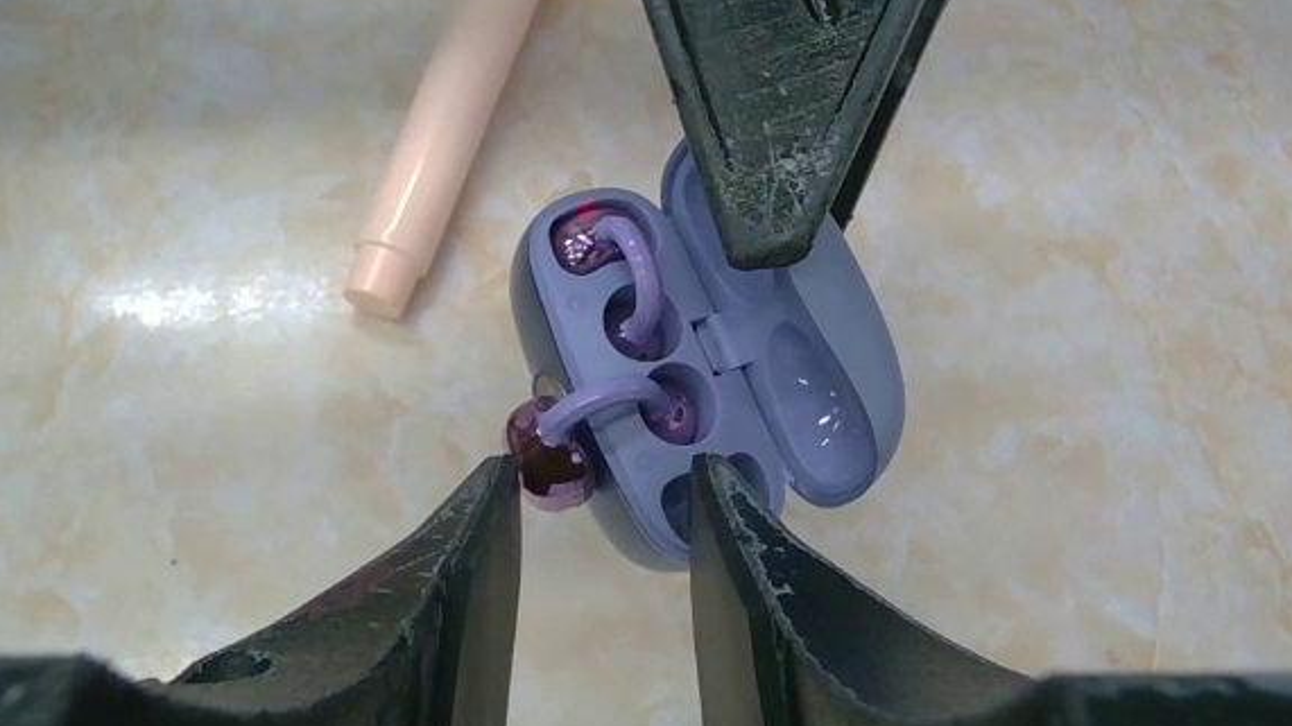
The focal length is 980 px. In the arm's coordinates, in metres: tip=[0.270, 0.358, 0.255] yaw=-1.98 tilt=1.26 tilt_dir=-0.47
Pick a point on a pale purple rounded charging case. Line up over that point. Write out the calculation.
Pale purple rounded charging case: at (781, 353)
Going straight down, the gripper lands at: (605, 482)
Error right in the picture ≈ 0.023 m
Error up in the picture ≈ 0.018 m
Picture right, in the arm's axes = (cos(yaw), sin(yaw)) = (cos(-1.98), sin(-1.98)) = (-0.398, -0.917)
Picture up, in the arm's axes = (-sin(yaw), cos(yaw)) = (0.917, -0.398)
Move = error right × picture right + error up × picture up = 0.023 × (-0.398, -0.917) + 0.018 × (0.917, -0.398) = (0.007, -0.028) m
Target = tip + move = (0.270, 0.358) + (0.007, -0.028) = (0.277, 0.330) m
Distance to move = √(0.007² + (-0.028)²) = 0.029 m
Lined up before moving (within 0.02 m)? 0.029 ≥ 0.02, so no
